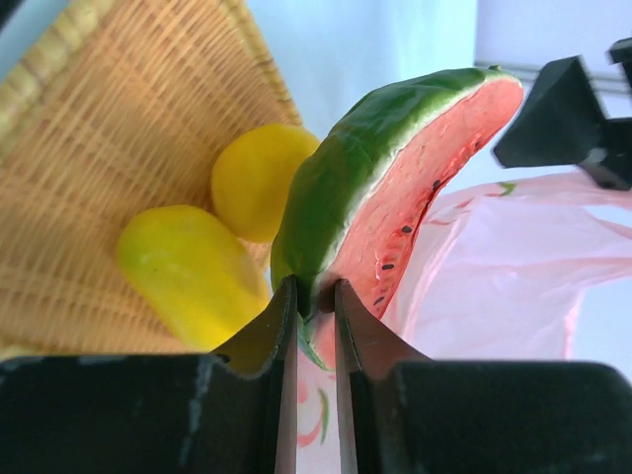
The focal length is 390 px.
depth of the yellow mango @ (188, 272)	18.5 centimeters
depth of the yellow lemon @ (259, 178)	20.5 centimeters
depth of the red watermelon slice @ (395, 188)	13.6 centimeters
